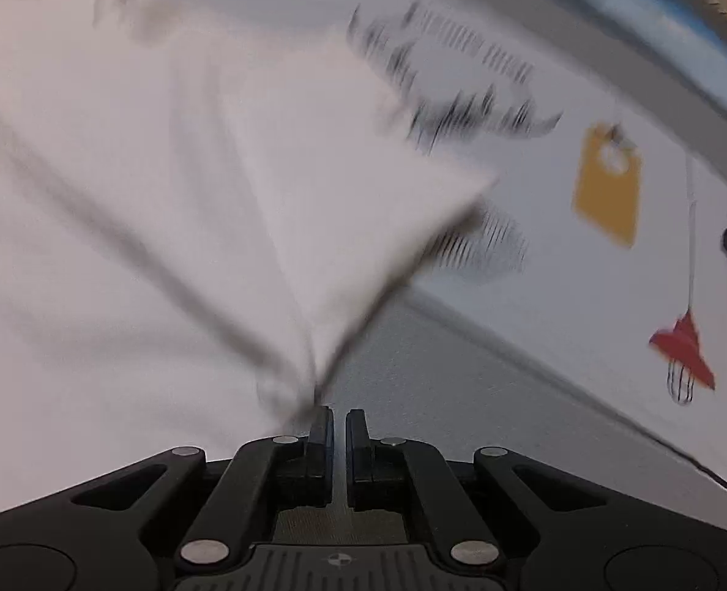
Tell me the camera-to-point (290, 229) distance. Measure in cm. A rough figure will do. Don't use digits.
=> twenty-four centimetres
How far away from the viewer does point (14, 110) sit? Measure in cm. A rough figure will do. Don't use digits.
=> twenty-three centimetres
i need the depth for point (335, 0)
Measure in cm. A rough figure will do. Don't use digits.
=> thirty-four centimetres
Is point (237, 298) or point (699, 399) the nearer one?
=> point (237, 298)
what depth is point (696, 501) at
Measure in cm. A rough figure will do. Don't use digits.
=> twenty-four centimetres
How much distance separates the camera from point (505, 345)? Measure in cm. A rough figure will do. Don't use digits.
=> twenty-five centimetres
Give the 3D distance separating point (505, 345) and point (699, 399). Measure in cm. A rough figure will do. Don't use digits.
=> eighteen centimetres
